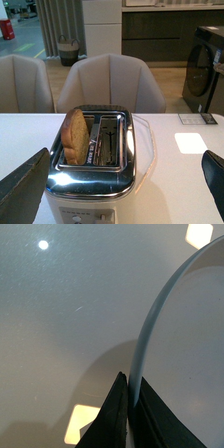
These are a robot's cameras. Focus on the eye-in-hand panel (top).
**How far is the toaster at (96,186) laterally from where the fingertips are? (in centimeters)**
Left by 2.7 cm.

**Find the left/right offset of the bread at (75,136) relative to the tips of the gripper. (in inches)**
Left by 2.7 in.

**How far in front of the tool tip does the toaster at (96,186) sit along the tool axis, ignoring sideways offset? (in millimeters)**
Around 99 mm.

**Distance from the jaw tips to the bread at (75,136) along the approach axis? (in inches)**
Around 7.3 in.

